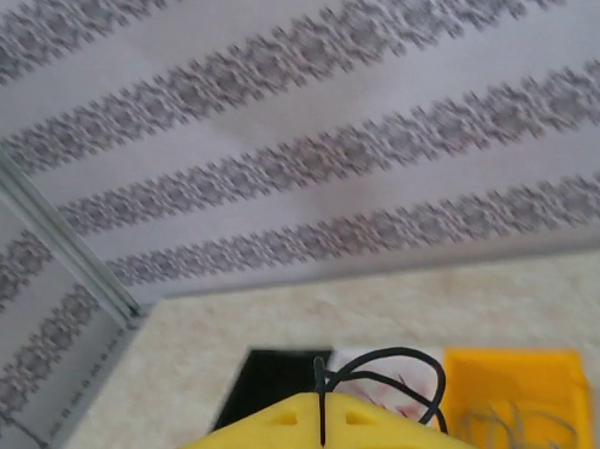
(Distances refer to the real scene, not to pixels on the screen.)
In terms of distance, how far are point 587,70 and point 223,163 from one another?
0.449 meters

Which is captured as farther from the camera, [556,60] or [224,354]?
[224,354]

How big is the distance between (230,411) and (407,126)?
0.384 metres

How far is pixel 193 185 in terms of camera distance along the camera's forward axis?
2.352ft

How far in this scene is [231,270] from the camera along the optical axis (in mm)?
816

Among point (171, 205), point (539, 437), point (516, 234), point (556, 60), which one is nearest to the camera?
point (539, 437)

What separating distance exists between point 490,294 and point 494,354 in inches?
6.59

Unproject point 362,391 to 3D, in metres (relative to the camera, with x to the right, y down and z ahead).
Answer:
(0.072, 0.194, 0.539)

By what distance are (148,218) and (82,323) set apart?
268mm

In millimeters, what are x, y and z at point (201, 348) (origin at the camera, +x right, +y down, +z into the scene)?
(-155, 197, 749)

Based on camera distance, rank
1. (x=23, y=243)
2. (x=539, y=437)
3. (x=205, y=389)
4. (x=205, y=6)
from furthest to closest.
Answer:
(x=23, y=243), (x=205, y=389), (x=205, y=6), (x=539, y=437)

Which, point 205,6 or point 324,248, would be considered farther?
point 324,248

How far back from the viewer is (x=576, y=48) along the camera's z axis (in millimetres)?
453

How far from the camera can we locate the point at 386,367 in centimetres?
51.9

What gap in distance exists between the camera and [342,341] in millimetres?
636

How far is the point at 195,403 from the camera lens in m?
0.660

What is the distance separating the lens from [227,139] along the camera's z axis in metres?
0.643

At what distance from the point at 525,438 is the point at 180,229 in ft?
1.892

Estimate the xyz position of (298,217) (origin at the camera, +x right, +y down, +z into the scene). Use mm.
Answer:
(-2, -10, 696)

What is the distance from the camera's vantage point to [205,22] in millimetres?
547

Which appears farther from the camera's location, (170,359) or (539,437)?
(170,359)

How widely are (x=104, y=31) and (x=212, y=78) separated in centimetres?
14.5

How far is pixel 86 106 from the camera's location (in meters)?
0.676
